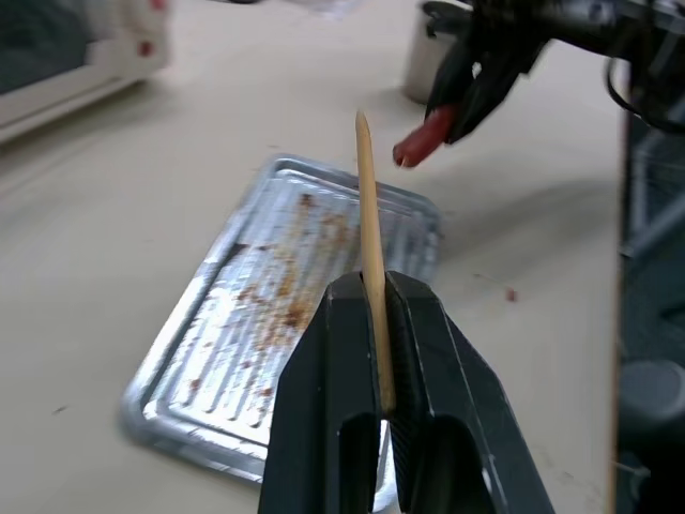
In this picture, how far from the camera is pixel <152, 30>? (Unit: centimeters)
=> That's 33.0 cm.
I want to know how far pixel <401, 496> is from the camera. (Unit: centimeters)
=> 7.0 cm from the camera.
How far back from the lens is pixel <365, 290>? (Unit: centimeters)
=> Roughly 8.9 cm from the viewpoint.
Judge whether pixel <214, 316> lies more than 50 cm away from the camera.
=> No
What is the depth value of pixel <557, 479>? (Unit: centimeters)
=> Estimated at 22.2 cm.
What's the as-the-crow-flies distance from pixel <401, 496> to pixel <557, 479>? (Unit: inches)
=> Around 7.9 in, point to point.
